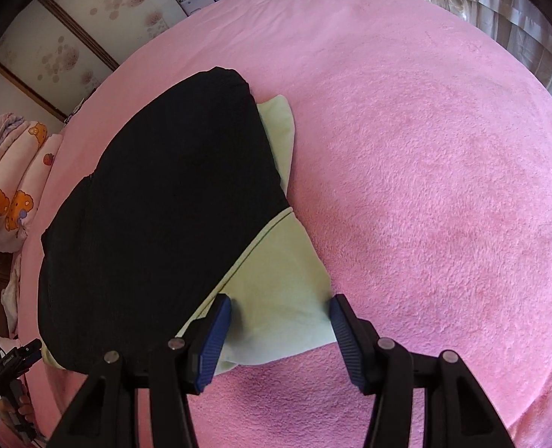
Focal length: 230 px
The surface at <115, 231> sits 187 millimetres from the camera.
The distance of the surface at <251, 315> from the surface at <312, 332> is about 38 millimetres.
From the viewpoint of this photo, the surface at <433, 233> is 126 millimetres away.
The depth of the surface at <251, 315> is 129 millimetres.
